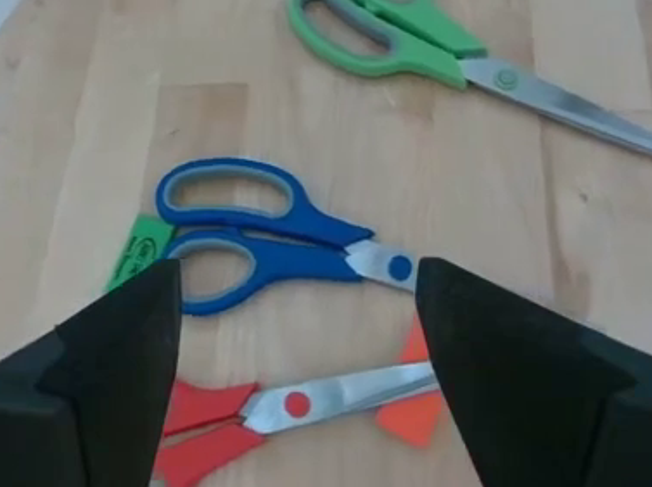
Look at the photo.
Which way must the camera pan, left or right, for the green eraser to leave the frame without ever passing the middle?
Right
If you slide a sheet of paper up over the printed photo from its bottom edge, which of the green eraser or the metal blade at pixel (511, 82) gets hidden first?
The green eraser
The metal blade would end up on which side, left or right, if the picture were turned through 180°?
Left
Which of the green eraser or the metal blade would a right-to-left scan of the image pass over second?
The green eraser
